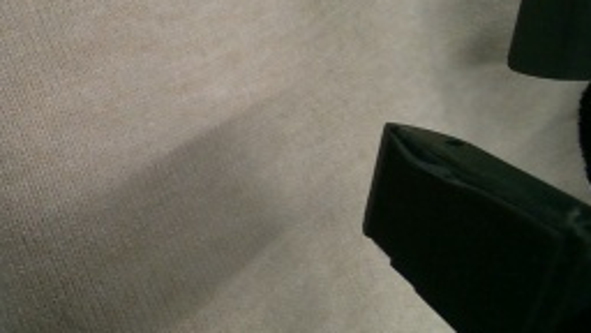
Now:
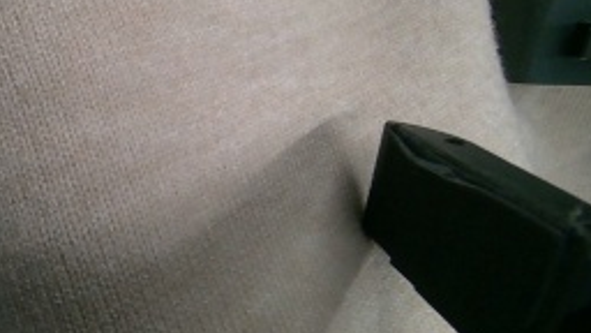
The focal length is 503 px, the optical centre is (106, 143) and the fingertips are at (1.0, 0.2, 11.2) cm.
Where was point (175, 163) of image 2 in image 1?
[110, 166]
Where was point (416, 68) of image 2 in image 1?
[340, 72]
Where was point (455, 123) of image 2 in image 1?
[375, 118]
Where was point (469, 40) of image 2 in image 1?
[388, 45]
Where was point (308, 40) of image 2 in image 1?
[238, 55]
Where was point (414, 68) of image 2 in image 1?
[338, 72]
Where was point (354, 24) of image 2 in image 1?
[284, 37]
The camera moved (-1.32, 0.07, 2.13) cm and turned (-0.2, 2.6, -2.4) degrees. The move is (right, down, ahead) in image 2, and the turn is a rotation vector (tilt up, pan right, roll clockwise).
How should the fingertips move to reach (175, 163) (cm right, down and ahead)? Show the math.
Match in image 1: (110, 166)
Lens distortion: small
With the camera's turn undone = (110, 166) rotated by (0.2, -2.6, 2.4) degrees = (86, 164)
Shift in x = 86 - 175 = -89 px
Pixels from centre = 86 - 106 = -20 px
Depth = (focal length * move right - pixels from centre * move ahead) / shift = (503 * (-1.32) - (-20) * 2.13) / (-89) = (-663.96 - (-42.6)) / (-89) = -621.36 / (-89) = 7.0 cm
Right of the camera = (x - centre x) * depth / focal length = (175 - 106) * 7.0 / 503 = 1.0 cm
Down from the camera = (y - centre y) * depth / focal length = (163 - 143) * 7.0 / 503 = 0.3 cm
From the fingertips = (right, down, depth) - fingertips = (1.0, 0.3, 7.0) - (1.0, 0.2, 11.2) = (0.0, 0.1, -4.2) cm
Between the fingers? maybe
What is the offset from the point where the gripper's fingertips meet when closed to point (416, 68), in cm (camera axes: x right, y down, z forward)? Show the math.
Match in image 1: (340, 72)
Lens distortion: small
With the camera's turn undone = (340, 72) rotated by (0.2, -2.6, 2.4) degrees = (316, 81)
Shift in x = 316 - 416 = -100 px
Pixels from centre = 316 - 106 = 210 px
Depth = (focal length * move right - pixels from centre * move ahead) / shift = (503 * (-1.32) - 210 * 2.13) / (-100) = (-663.96 - 447.3) / (-100) = -1111.26 / (-100) = 11.1 cm
Right of the camera = (x - centre x) * depth / focal length = (416 - 106) * 11.1 / 503 = 6.8 cm
Down from the camera = (y - centre y) * depth / focal length = (68 - 143) * 11.1 / 503 = -1.7 cm
From the fingertips = (right, down, depth) - fingertips = (6.8, -1.7, 11.1) - (1.0, 0.2, 11.2) = (5.8, -1.9, -0.1) cm
Between the fingers? no
